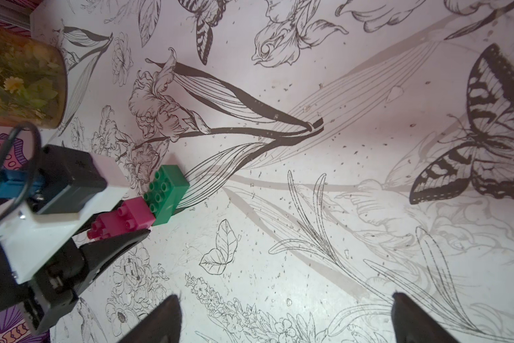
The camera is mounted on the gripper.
Can I get the width of the green brick located at (169, 184)? 36 mm
longest dimension the green brick located at (169, 184) 55 mm
In this picture, how far from the camera is the green brick located at (169, 184)? 240 mm
